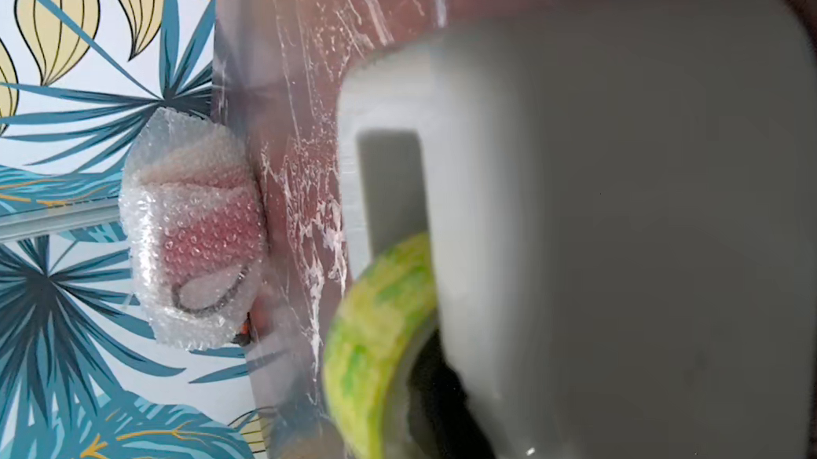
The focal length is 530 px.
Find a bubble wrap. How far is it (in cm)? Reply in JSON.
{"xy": [188, 202], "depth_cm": 40.2}
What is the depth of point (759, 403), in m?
0.070
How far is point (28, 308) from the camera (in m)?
0.820
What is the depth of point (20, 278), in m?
0.827
